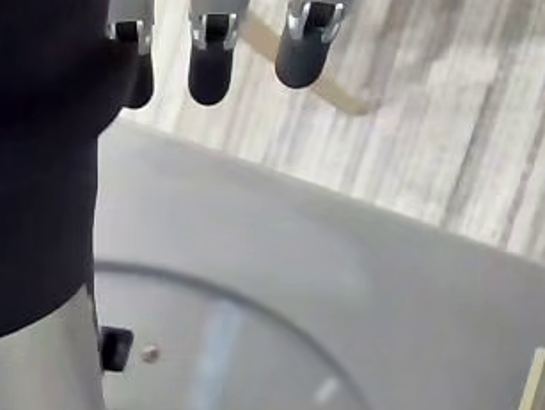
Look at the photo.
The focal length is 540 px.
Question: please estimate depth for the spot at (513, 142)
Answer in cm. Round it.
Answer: 55

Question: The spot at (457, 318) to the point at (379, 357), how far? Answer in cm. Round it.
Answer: 6

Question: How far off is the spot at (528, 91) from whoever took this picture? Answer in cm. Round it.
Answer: 56

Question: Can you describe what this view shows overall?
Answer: Part of a robot hand and wrist reaches in along the left and top of the view. Beneath it is a smooth grey surface with a dark curved line on it, and beyond that is a floor with a streaky, striped pattern.

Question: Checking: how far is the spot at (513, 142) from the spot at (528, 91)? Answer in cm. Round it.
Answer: 5

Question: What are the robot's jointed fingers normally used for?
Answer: Gripping and handling objects.

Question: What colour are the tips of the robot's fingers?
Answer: The fingertips are black.

